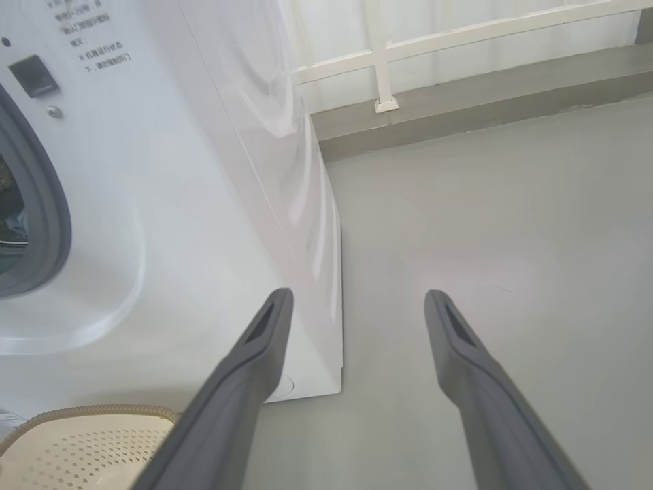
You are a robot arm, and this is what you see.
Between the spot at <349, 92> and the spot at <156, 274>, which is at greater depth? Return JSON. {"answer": "spot at <349, 92>"}
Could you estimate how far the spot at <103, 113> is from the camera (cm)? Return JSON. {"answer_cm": 20.0}
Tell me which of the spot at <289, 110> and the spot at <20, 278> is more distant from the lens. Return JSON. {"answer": "spot at <289, 110>"}
